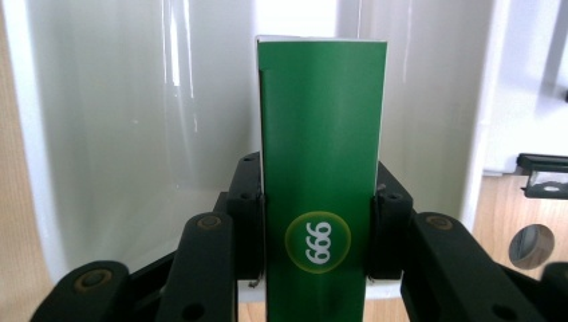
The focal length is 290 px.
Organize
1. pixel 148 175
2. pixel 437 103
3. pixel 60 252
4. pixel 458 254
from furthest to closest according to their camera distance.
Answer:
1. pixel 148 175
2. pixel 437 103
3. pixel 60 252
4. pixel 458 254

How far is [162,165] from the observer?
23.0 cm

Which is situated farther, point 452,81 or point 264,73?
point 452,81

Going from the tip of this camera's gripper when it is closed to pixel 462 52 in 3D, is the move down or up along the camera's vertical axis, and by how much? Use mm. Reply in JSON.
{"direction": "up", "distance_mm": 52}

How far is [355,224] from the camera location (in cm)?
8.0

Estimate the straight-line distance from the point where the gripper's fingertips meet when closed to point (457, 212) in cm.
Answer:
7.1

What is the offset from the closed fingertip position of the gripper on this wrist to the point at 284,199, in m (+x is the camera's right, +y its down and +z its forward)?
(-0.009, 0.004, -0.035)

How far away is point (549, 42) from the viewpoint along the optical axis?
217 mm

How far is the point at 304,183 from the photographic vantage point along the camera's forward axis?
0.077 m

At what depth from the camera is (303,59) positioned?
0.069 metres

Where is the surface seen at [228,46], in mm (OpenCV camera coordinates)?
(-41, -86, 219)

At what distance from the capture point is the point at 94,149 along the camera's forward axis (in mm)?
139

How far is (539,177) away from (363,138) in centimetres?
24.0

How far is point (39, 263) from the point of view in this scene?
0.790 feet

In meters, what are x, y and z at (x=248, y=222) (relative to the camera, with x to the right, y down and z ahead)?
(-0.009, 0.017, 0.079)

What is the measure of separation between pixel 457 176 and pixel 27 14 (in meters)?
0.174

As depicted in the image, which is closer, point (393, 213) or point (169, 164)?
point (393, 213)

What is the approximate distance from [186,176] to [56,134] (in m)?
0.130

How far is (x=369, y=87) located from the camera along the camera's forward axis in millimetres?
71

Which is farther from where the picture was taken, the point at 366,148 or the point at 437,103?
the point at 437,103

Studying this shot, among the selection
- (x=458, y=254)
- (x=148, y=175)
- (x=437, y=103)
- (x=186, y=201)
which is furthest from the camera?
(x=186, y=201)

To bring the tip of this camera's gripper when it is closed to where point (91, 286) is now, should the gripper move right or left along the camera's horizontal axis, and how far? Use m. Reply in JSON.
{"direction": "left", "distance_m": 0.045}

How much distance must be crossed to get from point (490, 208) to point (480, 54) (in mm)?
218

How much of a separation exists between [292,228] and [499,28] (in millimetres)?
111

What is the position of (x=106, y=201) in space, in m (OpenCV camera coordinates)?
(-0.091, 0.021, 0.149)

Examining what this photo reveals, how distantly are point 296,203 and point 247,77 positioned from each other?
6.64 inches

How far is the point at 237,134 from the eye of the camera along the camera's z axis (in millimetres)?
234
